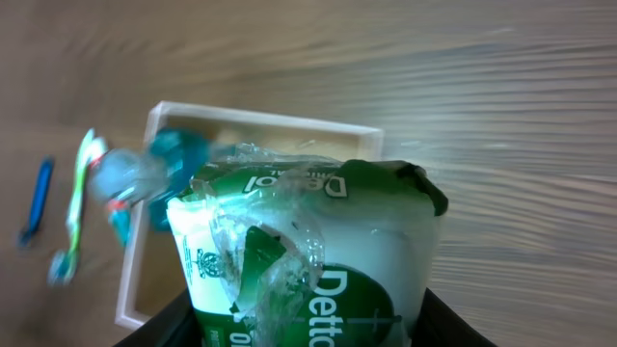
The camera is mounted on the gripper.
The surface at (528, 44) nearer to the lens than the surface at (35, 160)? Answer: yes
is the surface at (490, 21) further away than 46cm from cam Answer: no
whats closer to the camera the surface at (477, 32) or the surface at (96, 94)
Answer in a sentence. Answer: It looks like the surface at (477, 32) is nearer.
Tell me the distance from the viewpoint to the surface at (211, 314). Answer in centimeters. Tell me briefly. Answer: 6.6cm from the camera.
